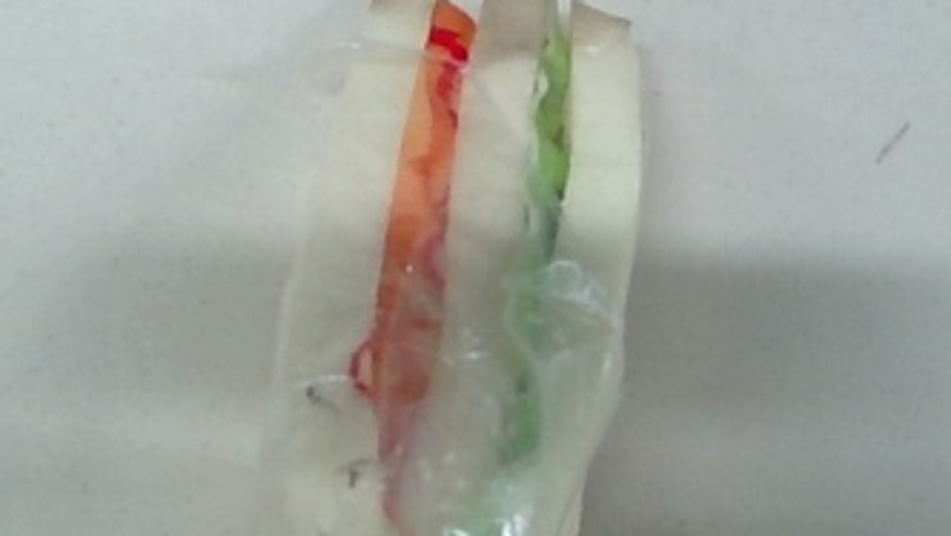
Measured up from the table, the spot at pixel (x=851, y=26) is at zero centimetres.
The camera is twenty-one centimetres above the table.
